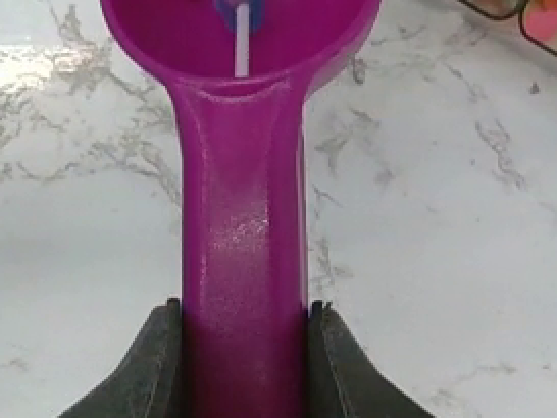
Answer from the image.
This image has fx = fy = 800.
[request] Estimate how far from the lens the spot at (x=84, y=7) is.
[reply] Approximately 31.7 cm
[request] How far is the spot at (x=409, y=35) to the spot at (x=84, y=7)?
[reply] Approximately 13.5 cm
[request] Is the spot at (x=68, y=300) nearer to the camera than the spot at (x=166, y=321), or the other way round?
[reply] The spot at (x=166, y=321)
